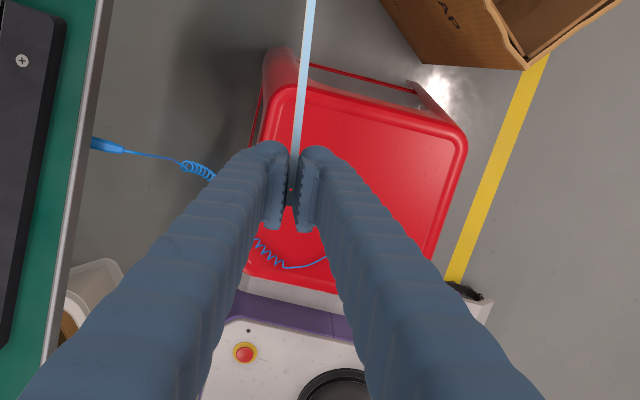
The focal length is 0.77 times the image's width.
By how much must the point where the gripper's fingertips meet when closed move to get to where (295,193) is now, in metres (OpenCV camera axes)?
(0.003, 0.006, -0.004)

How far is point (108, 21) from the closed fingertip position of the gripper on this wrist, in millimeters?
167

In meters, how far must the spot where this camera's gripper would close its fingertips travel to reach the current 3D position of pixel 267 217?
0.037

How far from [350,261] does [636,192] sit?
4.046ft

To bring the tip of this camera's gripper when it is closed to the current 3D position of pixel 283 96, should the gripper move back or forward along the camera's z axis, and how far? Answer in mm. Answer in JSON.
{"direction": "forward", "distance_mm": 315}

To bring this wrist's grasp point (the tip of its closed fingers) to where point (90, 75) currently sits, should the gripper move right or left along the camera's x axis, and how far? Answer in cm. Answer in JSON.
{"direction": "left", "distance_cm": 13.2}

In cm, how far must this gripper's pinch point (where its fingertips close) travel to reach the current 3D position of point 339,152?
34.6

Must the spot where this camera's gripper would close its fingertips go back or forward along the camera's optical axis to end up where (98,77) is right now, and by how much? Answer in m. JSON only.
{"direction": "forward", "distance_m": 0.037}

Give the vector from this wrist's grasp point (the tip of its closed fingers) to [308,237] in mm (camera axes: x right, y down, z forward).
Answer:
(2, 60, 370)

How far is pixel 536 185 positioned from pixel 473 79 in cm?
29.2

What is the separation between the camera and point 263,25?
1.027 metres

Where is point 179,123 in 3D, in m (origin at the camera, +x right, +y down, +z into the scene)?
(-0.303, -0.165, 1.074)

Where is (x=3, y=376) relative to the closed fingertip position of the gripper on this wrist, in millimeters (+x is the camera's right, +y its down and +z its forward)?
(-225, 145, 80)

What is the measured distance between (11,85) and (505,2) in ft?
3.016

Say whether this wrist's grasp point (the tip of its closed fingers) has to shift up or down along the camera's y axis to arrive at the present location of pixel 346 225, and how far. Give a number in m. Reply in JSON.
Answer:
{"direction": "down", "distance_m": 0.019}

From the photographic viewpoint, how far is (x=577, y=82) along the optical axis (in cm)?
108.8

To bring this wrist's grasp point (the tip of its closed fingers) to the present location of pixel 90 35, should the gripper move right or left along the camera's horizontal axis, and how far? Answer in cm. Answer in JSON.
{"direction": "left", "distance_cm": 12.9}

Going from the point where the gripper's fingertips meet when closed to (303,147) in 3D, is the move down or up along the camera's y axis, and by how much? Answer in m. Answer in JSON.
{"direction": "up", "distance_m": 0.058}

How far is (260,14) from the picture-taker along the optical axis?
1020mm

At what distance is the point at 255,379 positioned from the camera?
3.230 feet
